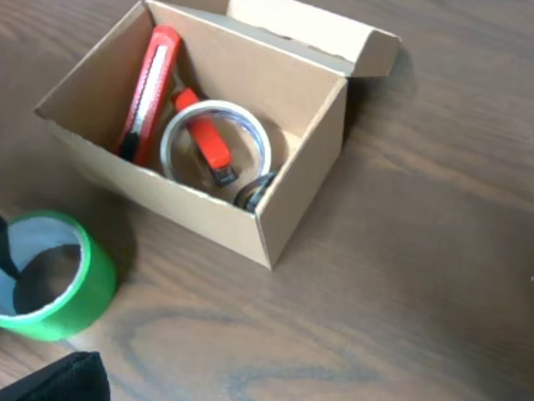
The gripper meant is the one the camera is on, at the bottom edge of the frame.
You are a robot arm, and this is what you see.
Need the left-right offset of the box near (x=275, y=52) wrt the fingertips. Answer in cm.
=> left 4.1 centimeters
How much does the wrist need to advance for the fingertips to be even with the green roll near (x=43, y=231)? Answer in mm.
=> approx. 255 millimeters
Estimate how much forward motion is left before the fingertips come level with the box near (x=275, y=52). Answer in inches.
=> approx. 12.6 inches
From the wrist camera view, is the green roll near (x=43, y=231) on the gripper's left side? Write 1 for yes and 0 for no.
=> 1
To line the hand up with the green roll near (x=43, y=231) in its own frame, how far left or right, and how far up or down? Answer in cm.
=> left 22.4 centimeters, down 9.1 centimeters
